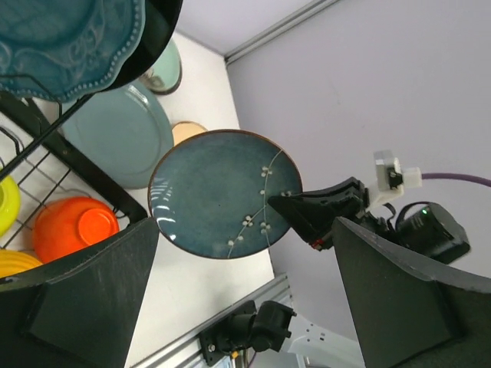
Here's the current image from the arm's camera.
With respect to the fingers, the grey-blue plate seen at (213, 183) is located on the left.
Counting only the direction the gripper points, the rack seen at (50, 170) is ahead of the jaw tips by 8.2 in.
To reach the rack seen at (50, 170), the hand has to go left.
